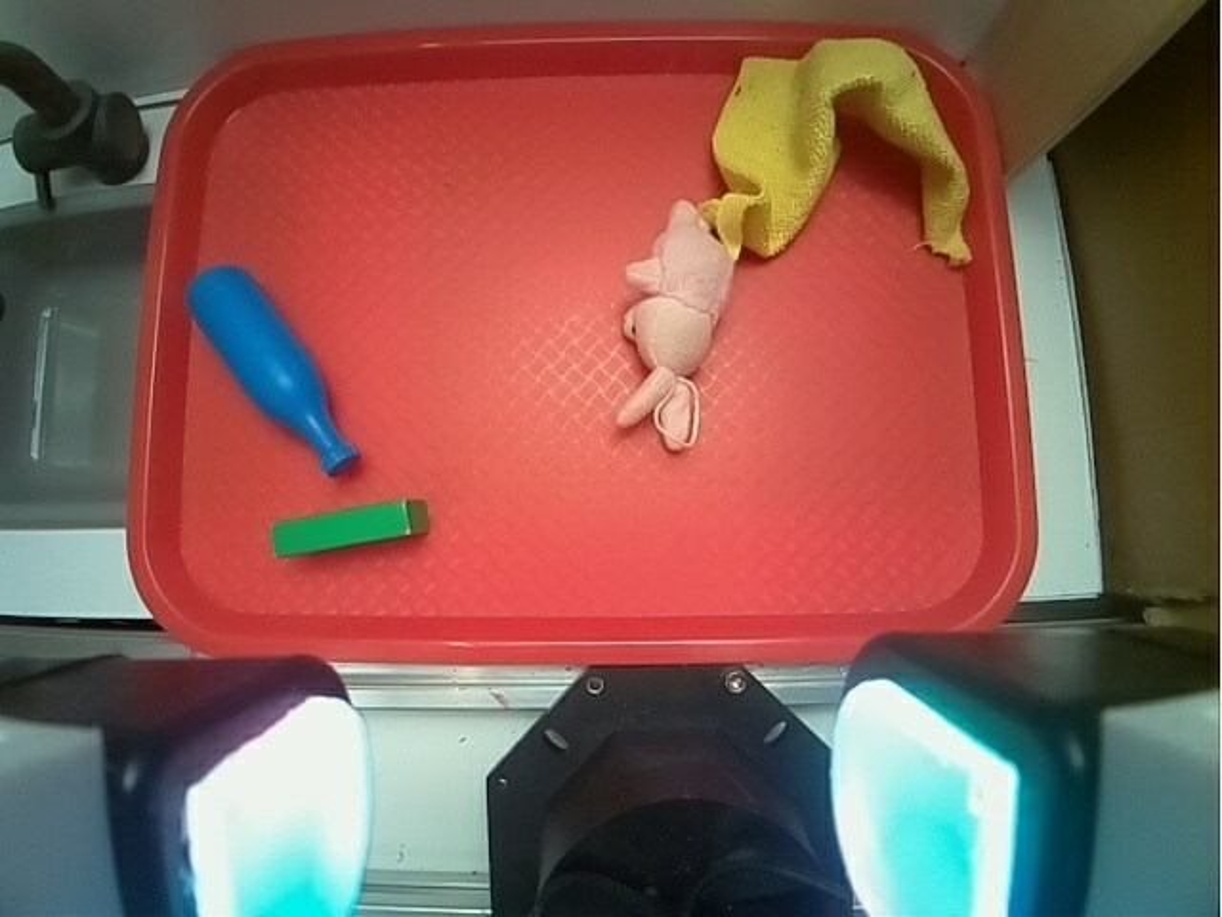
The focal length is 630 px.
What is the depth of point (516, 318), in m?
0.311
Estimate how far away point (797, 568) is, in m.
0.297
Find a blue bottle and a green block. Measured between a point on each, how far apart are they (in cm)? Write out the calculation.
Blue bottle: pixel (268, 363), depth ≈ 28.9 cm
Green block: pixel (350, 530), depth ≈ 28.2 cm
Difference across the image ≈ 8.7 cm
Depth difference = 28.9 - 28.2 = 0.7 cm
Distance = sqrt(difference across the image^2 + depth difference^2) = sqrt(8.7^2 + 0.7^2) = 8.7 cm
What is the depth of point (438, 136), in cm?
32.1
